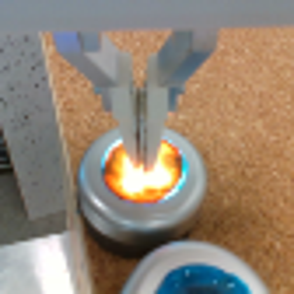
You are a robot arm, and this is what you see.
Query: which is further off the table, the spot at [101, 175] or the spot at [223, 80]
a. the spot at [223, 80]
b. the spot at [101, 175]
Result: b
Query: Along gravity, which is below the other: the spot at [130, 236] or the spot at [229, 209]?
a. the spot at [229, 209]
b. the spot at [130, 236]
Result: a
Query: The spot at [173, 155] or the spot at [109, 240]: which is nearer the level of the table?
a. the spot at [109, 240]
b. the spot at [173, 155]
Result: a
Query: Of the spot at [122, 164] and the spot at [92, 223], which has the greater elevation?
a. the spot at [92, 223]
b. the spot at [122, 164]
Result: b
